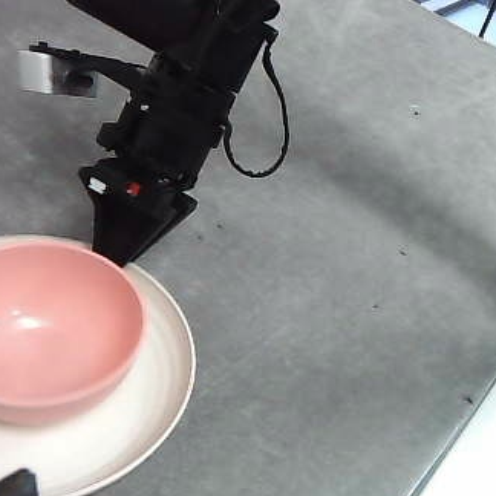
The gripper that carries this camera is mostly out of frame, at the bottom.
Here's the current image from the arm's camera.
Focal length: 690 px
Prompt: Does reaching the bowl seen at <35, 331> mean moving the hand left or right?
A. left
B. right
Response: A. left

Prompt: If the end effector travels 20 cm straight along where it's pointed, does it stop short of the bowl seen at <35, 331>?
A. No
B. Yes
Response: B. Yes

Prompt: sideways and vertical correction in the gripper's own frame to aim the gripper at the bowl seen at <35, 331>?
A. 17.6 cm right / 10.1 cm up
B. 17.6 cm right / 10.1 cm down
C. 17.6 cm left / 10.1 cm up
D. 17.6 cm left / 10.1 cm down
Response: D. 17.6 cm left / 10.1 cm down

